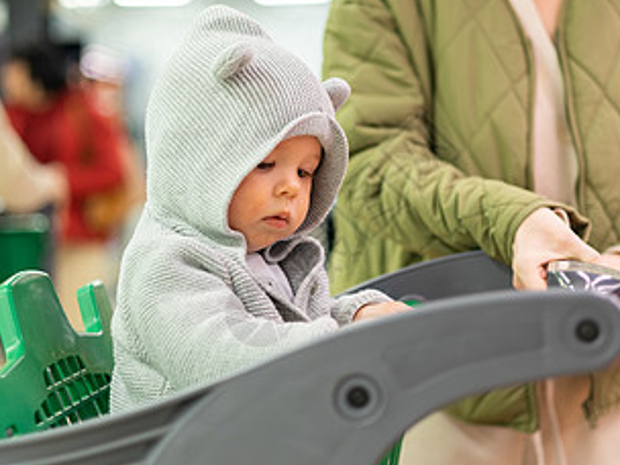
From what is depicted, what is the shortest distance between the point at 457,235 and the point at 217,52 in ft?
1.49

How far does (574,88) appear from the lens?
5.62ft

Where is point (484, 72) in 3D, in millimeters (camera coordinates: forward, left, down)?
(1717, -236, -216)

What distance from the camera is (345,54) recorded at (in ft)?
5.74

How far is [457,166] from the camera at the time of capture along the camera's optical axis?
1.75 meters

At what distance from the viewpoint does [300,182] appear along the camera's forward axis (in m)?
1.40

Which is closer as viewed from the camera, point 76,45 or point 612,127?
point 612,127

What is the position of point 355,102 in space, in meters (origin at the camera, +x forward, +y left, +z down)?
(1.71, -0.06, -0.17)

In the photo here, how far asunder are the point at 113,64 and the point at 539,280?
1606 centimetres

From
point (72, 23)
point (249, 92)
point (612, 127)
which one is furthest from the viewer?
point (72, 23)

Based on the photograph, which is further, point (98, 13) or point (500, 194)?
point (98, 13)

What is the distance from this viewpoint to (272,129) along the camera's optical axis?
131cm

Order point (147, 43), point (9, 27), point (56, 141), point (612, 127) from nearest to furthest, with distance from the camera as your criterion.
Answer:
point (612, 127) < point (56, 141) < point (9, 27) < point (147, 43)

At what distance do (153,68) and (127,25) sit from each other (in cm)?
87

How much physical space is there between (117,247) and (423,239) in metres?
10.7

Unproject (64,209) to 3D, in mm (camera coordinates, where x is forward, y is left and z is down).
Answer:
(6350, 1217, -116)

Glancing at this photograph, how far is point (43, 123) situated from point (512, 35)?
15.3ft

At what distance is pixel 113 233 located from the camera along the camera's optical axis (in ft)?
22.7

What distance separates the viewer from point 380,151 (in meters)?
1.68

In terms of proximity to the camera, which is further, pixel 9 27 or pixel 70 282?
pixel 9 27

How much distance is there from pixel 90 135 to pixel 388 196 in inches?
181

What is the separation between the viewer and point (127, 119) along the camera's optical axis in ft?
52.5

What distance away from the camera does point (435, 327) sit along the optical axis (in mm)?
921
